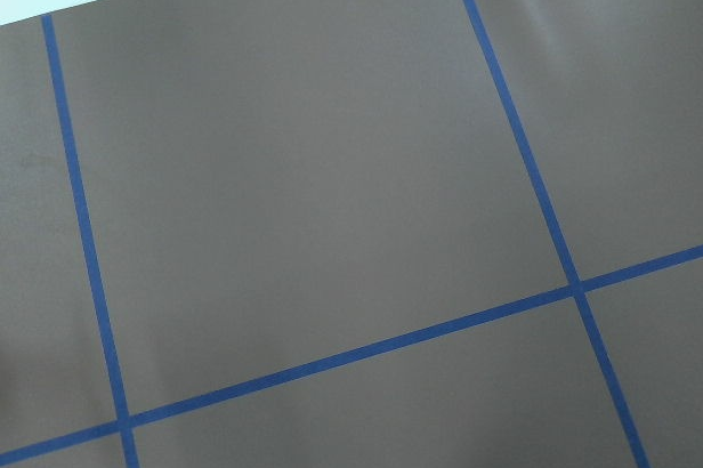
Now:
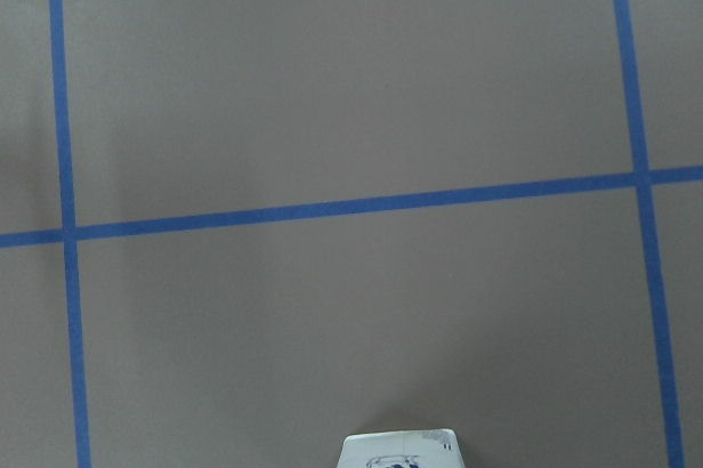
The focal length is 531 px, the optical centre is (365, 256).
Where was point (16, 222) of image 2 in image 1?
[74, 422]
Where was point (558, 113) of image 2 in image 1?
[503, 251]
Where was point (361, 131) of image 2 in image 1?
[356, 292]
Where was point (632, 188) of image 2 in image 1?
[571, 298]
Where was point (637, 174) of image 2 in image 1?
[572, 286]
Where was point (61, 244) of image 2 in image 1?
[117, 434]
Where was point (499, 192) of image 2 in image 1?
[473, 319]
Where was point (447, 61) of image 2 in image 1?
[412, 226]
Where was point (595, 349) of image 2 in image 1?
[575, 430]
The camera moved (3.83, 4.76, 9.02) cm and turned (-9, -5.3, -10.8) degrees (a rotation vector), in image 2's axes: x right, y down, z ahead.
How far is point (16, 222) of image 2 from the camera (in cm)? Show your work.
Same point in image 1: (74, 422)
Lens distortion: small
Corrected for the turn = (74, 422) rotated by (9, 5.3, 10.8) degrees = (125, 281)
Parallax in x = 125 - 16 = 109 px
Pixels from centre = 125 - 365 = -240 px
Depth = (focal length * move right - pixels from centre * move ahead) / parallax = (531 * 3.83 - (-240) * 9.02) / 109 = (2033.73 - (-2164.8)) / 109 = 4198.53 / 109 = 38.5 cm
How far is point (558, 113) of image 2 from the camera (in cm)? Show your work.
Same point in image 1: (503, 251)
Lens distortion: small
Corrected for the turn = (503, 251) rotated by (9, 5.3, 10.8) degrees = (565, 198)
Parallax in y = 198 - 113 = 85 px
Pixels from centre = 198 - 256 = -58 px
Depth = (focal length * move down - pixels from centre * move ahead) / parallax = (531 * 4.76 - (-58) * 9.02) / 85 = (2527.56 - (-523.16)) / 85 = 3050.72 / 85 = 35.9 cm
